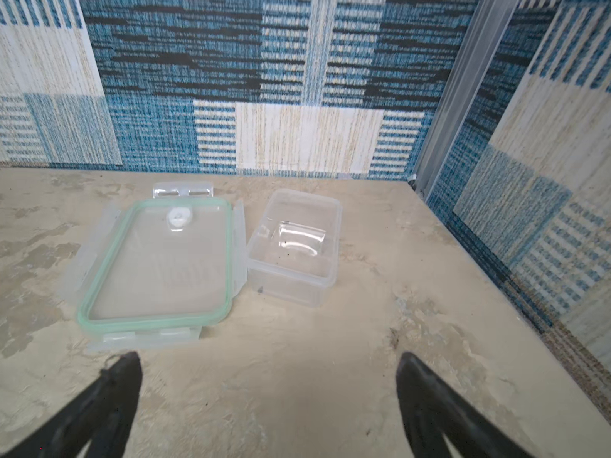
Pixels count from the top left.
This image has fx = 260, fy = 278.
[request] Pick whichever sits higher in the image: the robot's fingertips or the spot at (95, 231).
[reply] The spot at (95, 231) is higher in the image.
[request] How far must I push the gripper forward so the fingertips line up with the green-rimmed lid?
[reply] About 17.9 cm along the axis.
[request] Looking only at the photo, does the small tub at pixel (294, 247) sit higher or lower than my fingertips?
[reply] The small tub at pixel (294, 247) is higher in the photo.
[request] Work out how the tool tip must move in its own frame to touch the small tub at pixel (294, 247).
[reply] Go 2.8 cm to the right, 8.3 cm down and 22.1 cm forward.
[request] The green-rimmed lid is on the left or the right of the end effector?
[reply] Going by the photo, left.
